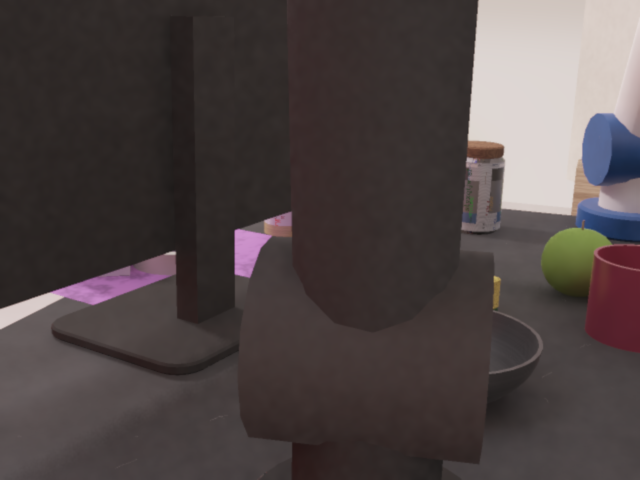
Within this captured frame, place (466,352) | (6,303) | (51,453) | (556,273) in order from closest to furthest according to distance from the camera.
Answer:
(466,352) < (51,453) < (6,303) < (556,273)

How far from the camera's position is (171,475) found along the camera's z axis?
518mm

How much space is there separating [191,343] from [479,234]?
532 millimetres

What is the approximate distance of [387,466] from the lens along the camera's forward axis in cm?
38.1

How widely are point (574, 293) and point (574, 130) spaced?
5.42 meters

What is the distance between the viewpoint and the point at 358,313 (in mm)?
354

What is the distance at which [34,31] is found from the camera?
22.44 inches

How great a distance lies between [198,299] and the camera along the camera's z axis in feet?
2.41

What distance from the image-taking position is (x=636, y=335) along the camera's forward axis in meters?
0.72

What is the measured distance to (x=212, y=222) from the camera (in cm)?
73.3

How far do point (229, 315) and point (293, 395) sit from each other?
0.40 m

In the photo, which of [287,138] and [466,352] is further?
[287,138]

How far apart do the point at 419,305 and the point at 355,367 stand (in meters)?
0.04

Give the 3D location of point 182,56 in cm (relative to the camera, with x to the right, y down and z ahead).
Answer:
(-11.5, -15.4, 68.2)

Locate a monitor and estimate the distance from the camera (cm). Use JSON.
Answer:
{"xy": [141, 163], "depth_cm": 68.2}

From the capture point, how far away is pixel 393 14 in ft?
0.98

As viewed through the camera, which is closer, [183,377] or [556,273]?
[183,377]

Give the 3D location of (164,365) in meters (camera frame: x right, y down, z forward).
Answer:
(-0.126, 0.101, 0.656)
